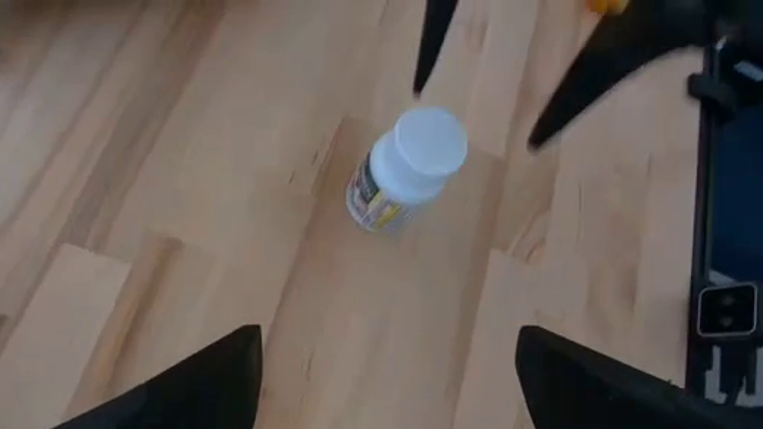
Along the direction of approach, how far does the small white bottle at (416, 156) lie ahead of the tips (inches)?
Approx. 6.5 in.
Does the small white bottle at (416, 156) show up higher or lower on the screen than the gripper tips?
Higher.
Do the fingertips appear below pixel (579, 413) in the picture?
No.
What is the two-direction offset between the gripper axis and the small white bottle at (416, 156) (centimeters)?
Right by 2.3 cm and up by 2.5 cm.
